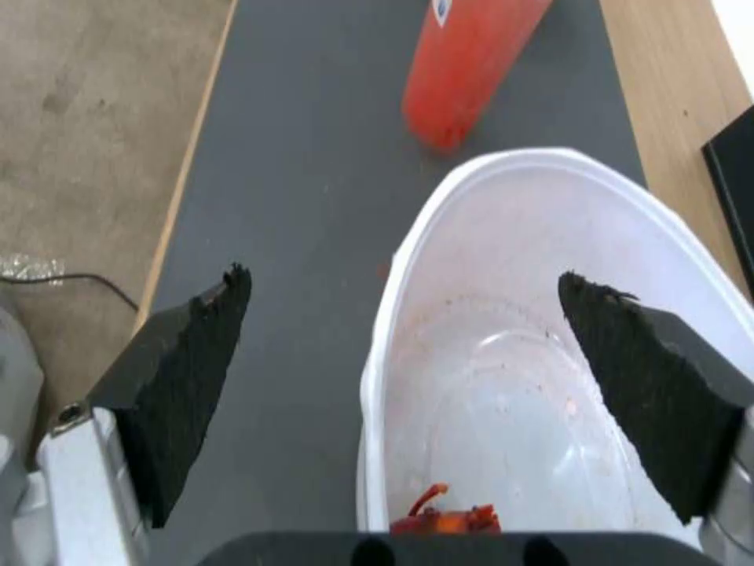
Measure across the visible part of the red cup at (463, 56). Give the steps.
Actual size ~ 6.2 cm
Edges: (421, 30), (503, 80)
Size in the image = sqrt((503 - 421)**2 + (80 - 30)**2) = 96 px
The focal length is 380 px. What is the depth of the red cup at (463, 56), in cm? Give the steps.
Depth = focal length * actual size / size in the image = 380 * 6.2 / 96 = 24.5 cm
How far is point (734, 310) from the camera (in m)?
0.190
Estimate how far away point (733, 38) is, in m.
0.582
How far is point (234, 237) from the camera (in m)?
0.228
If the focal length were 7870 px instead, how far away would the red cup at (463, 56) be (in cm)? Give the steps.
Depth = focal length * actual size / size in the image = 7870 * 6.2 / 96 = 508.3 cm
